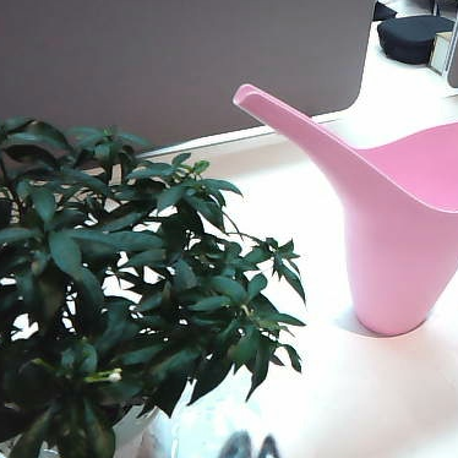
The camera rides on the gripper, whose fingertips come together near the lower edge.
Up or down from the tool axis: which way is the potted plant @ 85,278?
down
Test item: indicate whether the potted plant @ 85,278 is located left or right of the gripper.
left
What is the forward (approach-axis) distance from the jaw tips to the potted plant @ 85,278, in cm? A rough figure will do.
11
